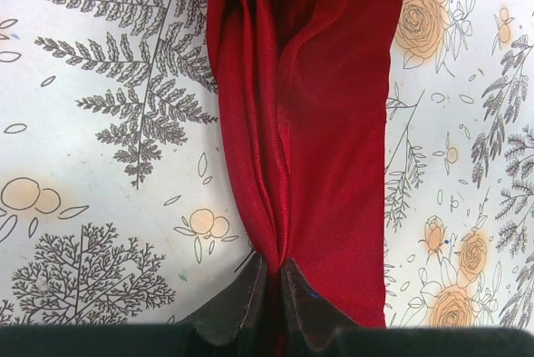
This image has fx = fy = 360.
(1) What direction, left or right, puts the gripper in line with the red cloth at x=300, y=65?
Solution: right
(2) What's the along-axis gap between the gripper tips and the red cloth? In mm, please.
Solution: 60 millimeters
